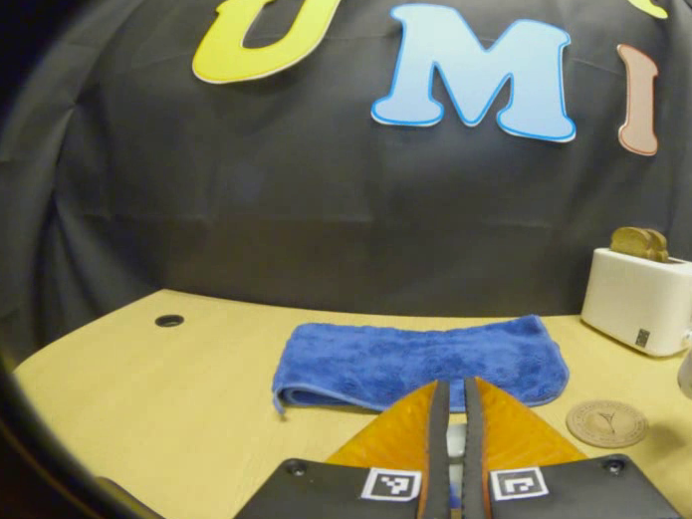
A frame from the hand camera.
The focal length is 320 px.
Q1. What's the camera's distance to point <350, 424>? Give it in cm. No need to be exact.
A1. 30

Q2. Which object, point <258, 222> or point <553, 381>, has more distance to the camera?
A2. point <258, 222>

Q3. Please give distance of point <272, 108> from point <350, 424>. Give it in cm. No need to be exact.
A3. 61

Q4. I'm checking: point <272, 108> further than 110 centimeters from the camera?
A4. No

Q5. Compute the depth of point <449, 272> in camera coordinates. Give it in cm. No need to be exact.
A5. 59

Q6. Give me the direct distance from point <553, 381> to point <288, 183>. Give it in cm. No need to be exact.
A6. 57

Q7. If you measured straight from point <373, 265> to point <449, 272> with a ruler, what would you get? Give it in cm. No need to be exact.
A7. 15

Q8. What's the range from the camera to point <373, 265>? Give it in cm. No need to be exact.
A8. 62

